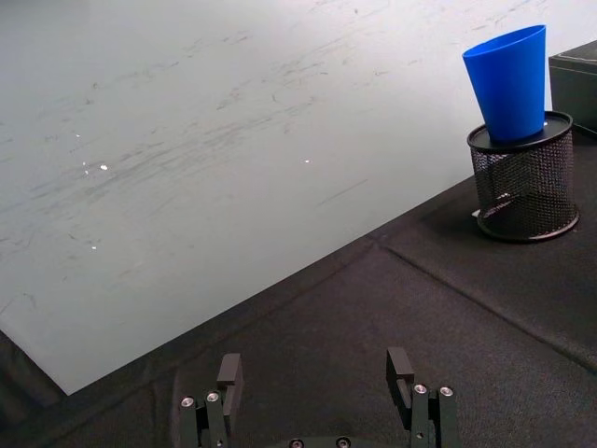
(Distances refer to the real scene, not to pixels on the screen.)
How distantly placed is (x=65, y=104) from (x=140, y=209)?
0.626ft

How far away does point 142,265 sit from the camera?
644mm

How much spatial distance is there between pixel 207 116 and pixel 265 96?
0.339 ft

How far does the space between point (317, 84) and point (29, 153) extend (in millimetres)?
471

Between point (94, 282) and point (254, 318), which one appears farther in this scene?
point (94, 282)

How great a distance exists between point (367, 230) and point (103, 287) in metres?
0.510

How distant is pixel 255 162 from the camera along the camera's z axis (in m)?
0.654

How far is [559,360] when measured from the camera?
224 millimetres

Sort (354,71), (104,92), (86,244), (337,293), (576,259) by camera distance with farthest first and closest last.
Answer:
(354,71)
(86,244)
(104,92)
(337,293)
(576,259)

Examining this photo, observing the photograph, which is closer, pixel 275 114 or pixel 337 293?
pixel 337 293

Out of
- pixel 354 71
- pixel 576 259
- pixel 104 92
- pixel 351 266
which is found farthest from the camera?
pixel 354 71

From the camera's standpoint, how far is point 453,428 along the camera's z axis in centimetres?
13.8

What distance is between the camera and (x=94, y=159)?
0.577 m

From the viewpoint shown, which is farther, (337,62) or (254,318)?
(337,62)

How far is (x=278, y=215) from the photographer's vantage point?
69.4 cm

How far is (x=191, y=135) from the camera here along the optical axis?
0.610m

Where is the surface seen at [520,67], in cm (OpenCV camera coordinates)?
(17.5, -11.9, 28.9)

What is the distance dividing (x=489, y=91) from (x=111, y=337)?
69.4 centimetres

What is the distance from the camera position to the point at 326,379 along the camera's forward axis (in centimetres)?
27.8

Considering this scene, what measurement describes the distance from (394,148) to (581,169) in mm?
362

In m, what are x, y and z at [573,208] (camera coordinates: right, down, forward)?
(0.251, -0.009, 0.334)

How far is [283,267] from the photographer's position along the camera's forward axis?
0.729 meters

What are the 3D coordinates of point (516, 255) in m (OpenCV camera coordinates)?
(0.190, 0.032, 0.321)
